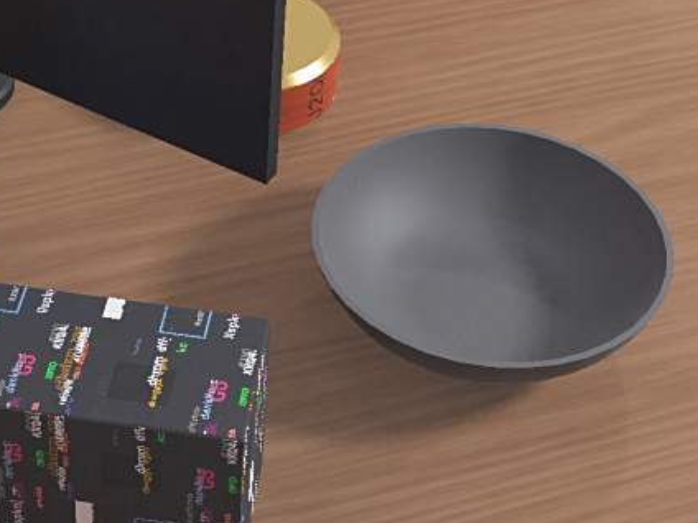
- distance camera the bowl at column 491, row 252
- around 84.0 cm
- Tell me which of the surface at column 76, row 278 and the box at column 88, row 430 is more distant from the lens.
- the surface at column 76, row 278
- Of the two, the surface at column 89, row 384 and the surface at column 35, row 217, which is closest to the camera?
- the surface at column 89, row 384
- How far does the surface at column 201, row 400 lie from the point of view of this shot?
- around 65.8 cm
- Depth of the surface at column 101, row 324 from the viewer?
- around 68.1 cm
